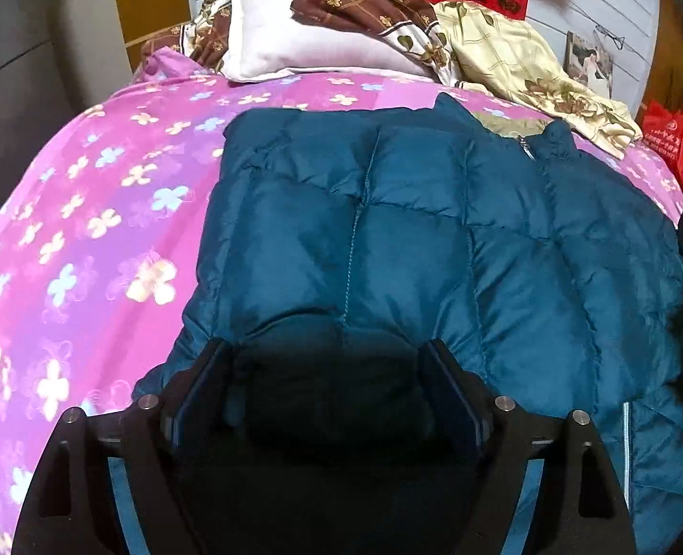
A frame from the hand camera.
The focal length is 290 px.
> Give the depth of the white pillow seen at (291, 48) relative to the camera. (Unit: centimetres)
39.6 cm
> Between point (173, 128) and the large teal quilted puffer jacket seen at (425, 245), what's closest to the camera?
The large teal quilted puffer jacket seen at (425, 245)
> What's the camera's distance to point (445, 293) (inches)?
4.9 in
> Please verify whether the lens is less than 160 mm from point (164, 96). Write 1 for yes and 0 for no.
0
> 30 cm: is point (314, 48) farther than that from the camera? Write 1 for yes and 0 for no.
1
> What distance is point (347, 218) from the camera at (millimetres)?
142 mm
